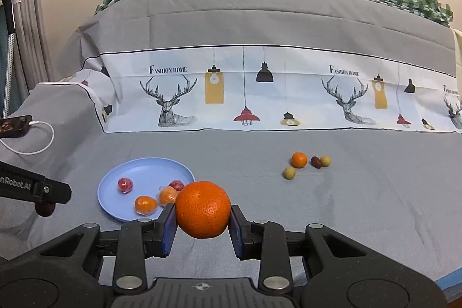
Please compute the straight-line distance between the orange fruit at (202, 204) and the blue plate at (149, 174).
A) 8.1 in
B) 35.6 in
C) 74.5 in
D) 17.0 in
-> D
How wide is the orange fruit at (202, 204) where the fingers would close on it, in inches?
-> 1.1 in.
